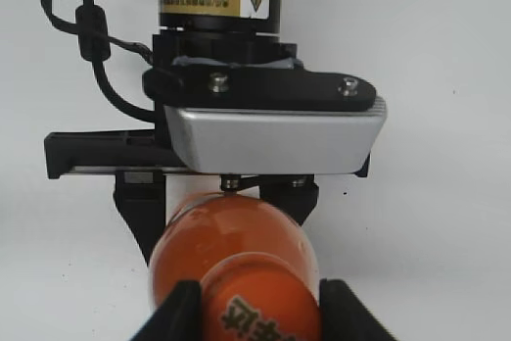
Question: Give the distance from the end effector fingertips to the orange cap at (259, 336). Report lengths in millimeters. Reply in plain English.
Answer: Something like 14mm.

